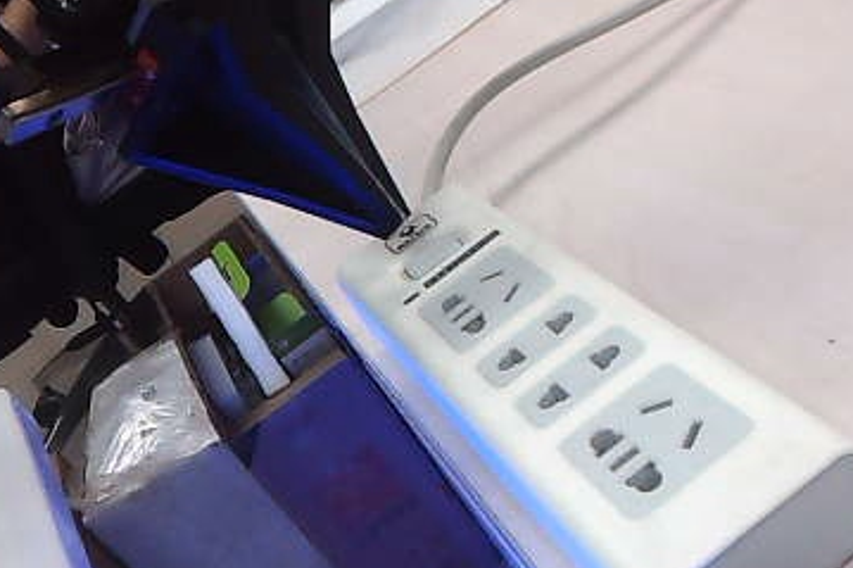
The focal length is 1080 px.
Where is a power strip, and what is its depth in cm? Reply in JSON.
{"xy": [711, 502], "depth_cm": 21.8}
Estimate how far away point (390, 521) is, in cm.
110.2
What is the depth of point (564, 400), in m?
0.26
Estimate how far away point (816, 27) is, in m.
0.41
